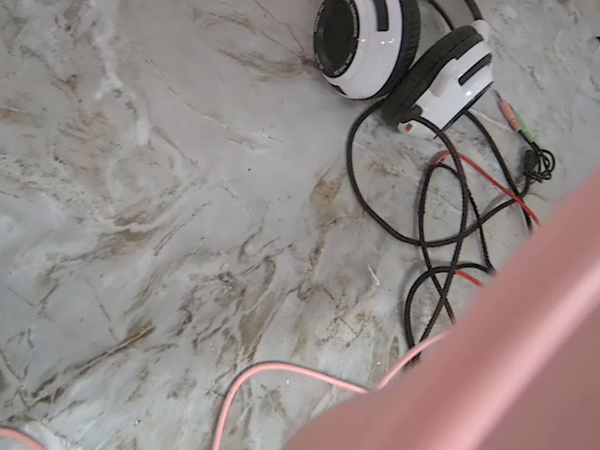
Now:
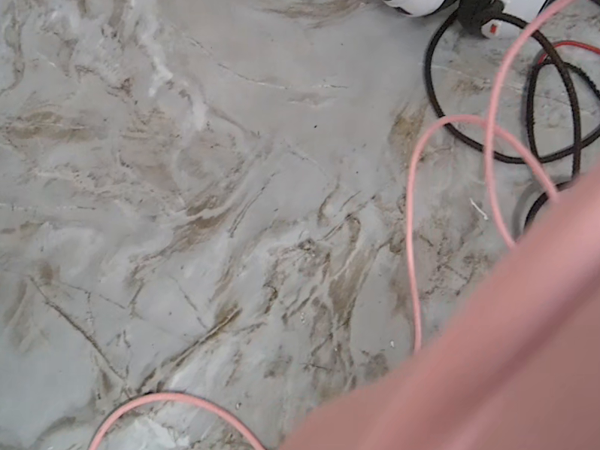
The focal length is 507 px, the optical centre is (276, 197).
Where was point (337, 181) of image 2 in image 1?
[261, 224]
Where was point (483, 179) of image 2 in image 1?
[380, 250]
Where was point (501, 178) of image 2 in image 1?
[393, 252]
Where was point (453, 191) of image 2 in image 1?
[355, 255]
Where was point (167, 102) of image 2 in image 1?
[112, 109]
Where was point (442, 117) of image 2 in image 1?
[355, 188]
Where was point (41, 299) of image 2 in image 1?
out of view
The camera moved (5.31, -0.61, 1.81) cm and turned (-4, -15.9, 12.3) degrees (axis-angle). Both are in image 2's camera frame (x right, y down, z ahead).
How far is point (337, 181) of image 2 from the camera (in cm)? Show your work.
Same point in image 1: (261, 224)
Lens distortion: small
With the camera's turn undone = (261, 224) rotated by (4, 15.9, -12.3) degrees = (406, 176)
Shift in x = 406 − 337 = 69 px
Pixels from centre = 406 − 276 = 130 px
Depth = (focal length × move right − pixels from centre × move ahead) / shift = (507 × 5.31 − 130 × 1.81) / 69 = (2692.17 − 235.3) / 69 = 2456.87 / 69 = 35.6 cm
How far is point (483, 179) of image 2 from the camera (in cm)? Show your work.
Same point in image 1: (380, 250)
Lens distortion: small
With the camera's turn undone = (380, 250) rotated by (4, 15.9, -12.3) degrees = (544, 176)
Shift in x = 544 − 483 = 61 px
Pixels from centre = 544 − 276 = 268 px
Depth = (focal length × move right − pixels from centre × move ahead) / shift = (507 × 5.31 − 268 × 1.81) / 61 = (2692.17 − 485.08) / 61 = 2207.09 / 61 = 36.2 cm
